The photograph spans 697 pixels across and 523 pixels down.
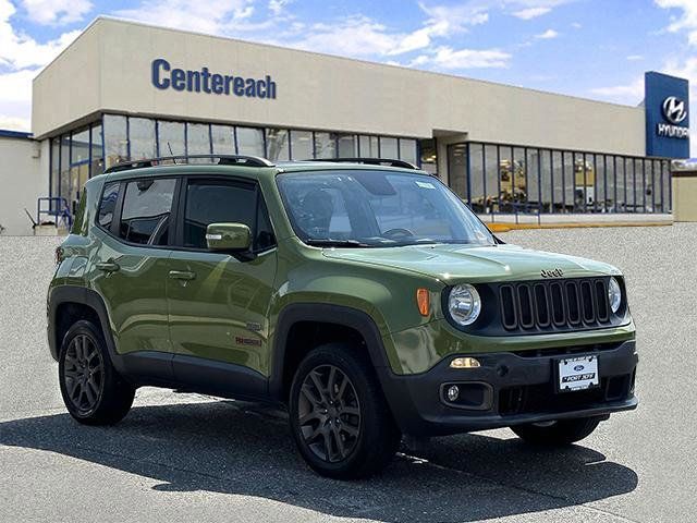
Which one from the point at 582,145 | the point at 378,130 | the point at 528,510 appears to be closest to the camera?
the point at 528,510

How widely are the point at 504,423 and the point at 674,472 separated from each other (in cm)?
129

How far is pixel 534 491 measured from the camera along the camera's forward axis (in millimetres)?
5715

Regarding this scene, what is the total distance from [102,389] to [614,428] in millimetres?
3902

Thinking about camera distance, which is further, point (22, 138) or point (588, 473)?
point (22, 138)

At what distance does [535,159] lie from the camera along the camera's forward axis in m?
47.9

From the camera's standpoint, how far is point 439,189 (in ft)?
24.6

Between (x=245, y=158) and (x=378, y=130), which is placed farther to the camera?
(x=378, y=130)

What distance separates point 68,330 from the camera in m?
8.41

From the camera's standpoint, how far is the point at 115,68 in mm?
31078

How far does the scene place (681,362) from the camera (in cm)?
1039

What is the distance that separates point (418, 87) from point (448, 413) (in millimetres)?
36030

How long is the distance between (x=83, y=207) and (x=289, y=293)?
3135mm

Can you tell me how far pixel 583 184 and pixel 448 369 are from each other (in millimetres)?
47179

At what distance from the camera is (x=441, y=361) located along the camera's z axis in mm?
5504

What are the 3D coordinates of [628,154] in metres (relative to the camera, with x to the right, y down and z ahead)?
(14.99, -5.73, 54.16)

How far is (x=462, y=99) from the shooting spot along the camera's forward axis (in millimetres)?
43031

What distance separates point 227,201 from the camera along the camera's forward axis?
23.2 feet

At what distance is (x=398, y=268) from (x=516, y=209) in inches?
1621

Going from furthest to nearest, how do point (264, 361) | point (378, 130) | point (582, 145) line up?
point (582, 145)
point (378, 130)
point (264, 361)

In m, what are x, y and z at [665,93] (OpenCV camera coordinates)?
(17.83, -9.45, 56.91)

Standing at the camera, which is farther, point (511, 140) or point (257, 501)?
point (511, 140)

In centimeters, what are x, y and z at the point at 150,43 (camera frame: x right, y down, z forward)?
(-622, -687, 3189)
